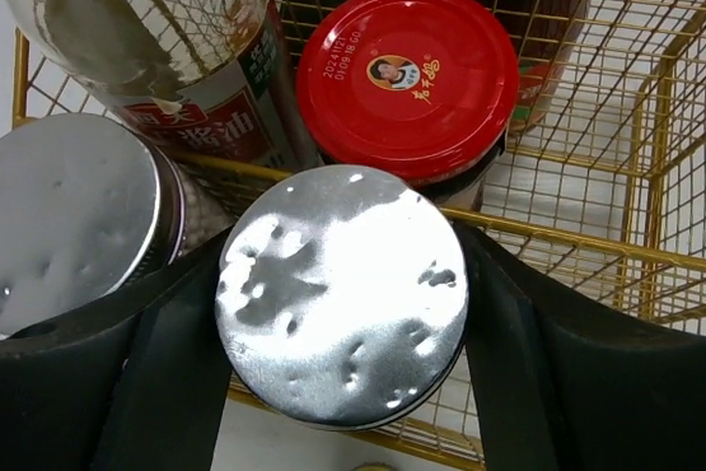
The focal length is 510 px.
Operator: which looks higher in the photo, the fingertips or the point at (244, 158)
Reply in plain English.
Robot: The point at (244, 158) is higher in the photo.
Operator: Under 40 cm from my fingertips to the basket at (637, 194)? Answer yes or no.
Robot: Yes
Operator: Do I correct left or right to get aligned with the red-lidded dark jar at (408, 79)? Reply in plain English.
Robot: Easy: right.
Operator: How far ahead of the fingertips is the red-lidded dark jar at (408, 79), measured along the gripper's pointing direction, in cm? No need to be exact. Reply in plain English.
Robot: I'd say 3 cm.
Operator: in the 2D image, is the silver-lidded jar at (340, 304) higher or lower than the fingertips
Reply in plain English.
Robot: The silver-lidded jar at (340, 304) is lower in the 2D image.
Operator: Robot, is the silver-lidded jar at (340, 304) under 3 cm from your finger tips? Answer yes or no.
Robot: No
